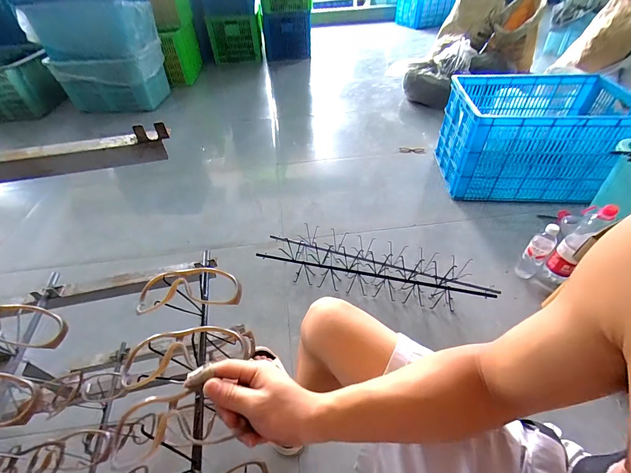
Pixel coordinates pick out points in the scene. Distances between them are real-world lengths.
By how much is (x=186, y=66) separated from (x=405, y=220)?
1.812 metres

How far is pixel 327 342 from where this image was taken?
0.423m

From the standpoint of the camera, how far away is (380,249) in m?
1.178

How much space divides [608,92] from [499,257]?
98.7 cm

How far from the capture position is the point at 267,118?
2.074m

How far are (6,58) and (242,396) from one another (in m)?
2.351

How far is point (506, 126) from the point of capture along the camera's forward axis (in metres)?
1.141

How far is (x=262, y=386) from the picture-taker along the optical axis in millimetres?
305

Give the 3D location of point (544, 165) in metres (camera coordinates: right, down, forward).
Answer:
(0.930, -0.290, 1.241)

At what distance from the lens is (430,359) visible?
0.361m

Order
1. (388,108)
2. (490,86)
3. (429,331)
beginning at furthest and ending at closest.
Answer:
(388,108) > (490,86) > (429,331)

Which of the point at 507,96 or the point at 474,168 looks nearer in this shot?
the point at 474,168

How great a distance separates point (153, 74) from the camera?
1.840 metres

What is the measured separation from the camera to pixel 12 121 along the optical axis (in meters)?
1.860

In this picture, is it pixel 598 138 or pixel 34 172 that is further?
pixel 598 138

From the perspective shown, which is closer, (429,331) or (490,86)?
(429,331)

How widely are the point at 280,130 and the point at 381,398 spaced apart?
2.174m

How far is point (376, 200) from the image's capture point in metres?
1.338

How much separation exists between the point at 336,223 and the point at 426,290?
0.447 meters

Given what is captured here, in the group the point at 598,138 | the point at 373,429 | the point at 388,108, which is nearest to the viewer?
the point at 373,429

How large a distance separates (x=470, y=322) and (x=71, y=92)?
2636 mm

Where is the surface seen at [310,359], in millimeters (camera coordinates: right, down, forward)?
(-8, 199, 497)

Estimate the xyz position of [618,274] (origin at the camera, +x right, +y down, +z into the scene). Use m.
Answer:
(0.219, 0.027, 0.222)
